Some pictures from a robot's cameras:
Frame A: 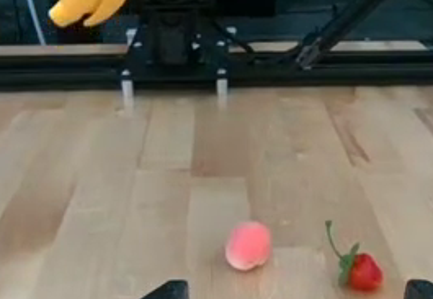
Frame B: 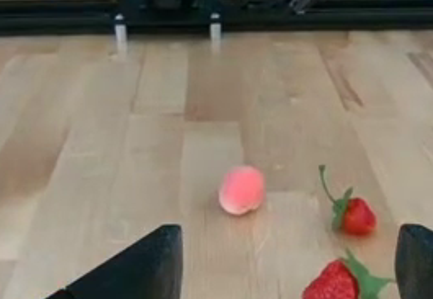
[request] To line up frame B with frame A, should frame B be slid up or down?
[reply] down
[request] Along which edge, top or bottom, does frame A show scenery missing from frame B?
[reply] top
